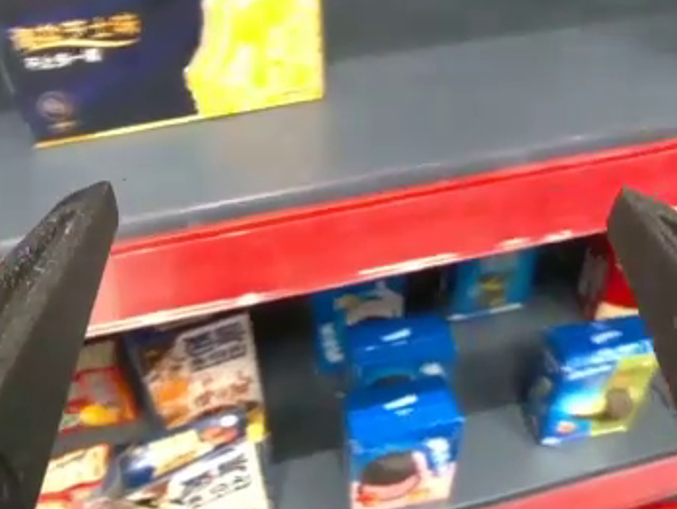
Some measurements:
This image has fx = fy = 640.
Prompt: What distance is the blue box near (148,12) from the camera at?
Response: Roughly 283mm

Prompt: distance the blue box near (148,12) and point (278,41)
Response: Roughly 64mm

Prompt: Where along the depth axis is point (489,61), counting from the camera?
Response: Roughly 381mm

